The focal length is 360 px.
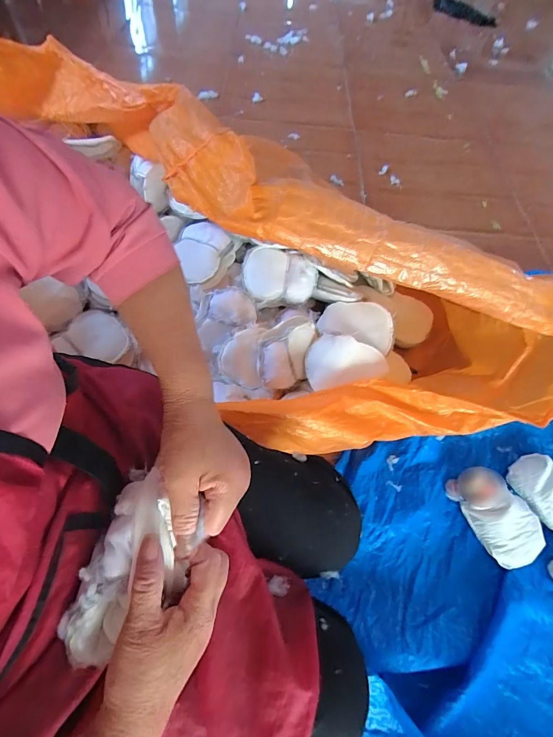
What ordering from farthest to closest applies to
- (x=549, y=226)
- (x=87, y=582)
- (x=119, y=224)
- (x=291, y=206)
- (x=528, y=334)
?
(x=549, y=226) > (x=528, y=334) > (x=291, y=206) > (x=119, y=224) > (x=87, y=582)

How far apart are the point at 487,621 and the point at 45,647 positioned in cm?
72.5

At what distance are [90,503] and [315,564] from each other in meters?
0.26

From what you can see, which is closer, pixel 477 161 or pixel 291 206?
pixel 291 206

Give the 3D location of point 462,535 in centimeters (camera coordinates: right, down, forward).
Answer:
(38.5, 34.2, 77.9)

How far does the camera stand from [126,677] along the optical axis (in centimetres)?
25.2

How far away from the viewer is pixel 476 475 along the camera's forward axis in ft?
2.55

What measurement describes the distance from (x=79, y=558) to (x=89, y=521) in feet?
0.09

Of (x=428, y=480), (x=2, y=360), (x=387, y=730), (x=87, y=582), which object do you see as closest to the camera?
(x=2, y=360)

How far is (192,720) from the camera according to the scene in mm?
322

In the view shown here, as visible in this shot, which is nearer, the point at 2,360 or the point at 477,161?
the point at 2,360

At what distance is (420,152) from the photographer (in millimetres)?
1374

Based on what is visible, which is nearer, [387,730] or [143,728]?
[143,728]

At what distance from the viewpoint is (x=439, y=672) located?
622 millimetres

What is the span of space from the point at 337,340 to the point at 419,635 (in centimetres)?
54.3

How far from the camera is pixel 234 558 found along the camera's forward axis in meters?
0.38

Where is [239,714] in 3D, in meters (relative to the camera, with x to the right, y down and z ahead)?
(-0.033, 0.297, 0.328)

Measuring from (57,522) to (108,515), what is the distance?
4.8cm

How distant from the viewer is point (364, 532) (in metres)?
0.74

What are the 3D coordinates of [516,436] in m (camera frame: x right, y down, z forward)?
(0.558, 0.152, 0.860)

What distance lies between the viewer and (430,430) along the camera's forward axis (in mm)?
748

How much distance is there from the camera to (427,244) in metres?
0.48

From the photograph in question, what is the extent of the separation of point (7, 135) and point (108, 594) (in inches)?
13.24
